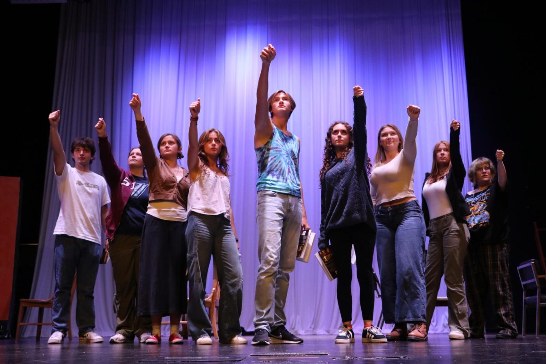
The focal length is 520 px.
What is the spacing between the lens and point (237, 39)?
5.92m

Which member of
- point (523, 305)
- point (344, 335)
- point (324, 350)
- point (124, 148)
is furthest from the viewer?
point (124, 148)

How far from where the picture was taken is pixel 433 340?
307cm

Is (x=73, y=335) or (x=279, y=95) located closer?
(x=279, y=95)

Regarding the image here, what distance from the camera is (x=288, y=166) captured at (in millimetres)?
2826

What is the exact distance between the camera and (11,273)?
436 cm

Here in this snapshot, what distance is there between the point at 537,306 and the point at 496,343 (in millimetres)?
1861

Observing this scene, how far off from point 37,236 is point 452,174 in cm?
441

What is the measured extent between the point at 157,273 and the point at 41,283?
3.01m

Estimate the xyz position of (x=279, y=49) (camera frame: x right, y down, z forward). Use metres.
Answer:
(0.07, -1.49, 5.86)

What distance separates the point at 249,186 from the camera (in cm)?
555

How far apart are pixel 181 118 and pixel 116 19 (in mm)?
1456

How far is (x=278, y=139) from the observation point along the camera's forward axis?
2883mm

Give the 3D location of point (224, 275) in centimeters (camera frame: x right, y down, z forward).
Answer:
(-27, 52, 285)

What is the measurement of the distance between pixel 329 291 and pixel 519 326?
6.07 ft

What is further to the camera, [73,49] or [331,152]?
[73,49]

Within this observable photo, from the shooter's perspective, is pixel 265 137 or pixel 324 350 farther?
pixel 265 137

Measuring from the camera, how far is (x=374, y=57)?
18.9ft

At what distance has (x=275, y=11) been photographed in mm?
5973

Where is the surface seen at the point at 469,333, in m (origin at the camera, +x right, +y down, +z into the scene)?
(1.31, 1.01, 3.46)

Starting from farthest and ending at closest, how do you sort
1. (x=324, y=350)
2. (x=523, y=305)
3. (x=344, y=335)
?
(x=523, y=305) → (x=344, y=335) → (x=324, y=350)

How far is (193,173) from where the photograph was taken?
9.72 feet

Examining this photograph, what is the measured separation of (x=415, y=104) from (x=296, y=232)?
3294mm
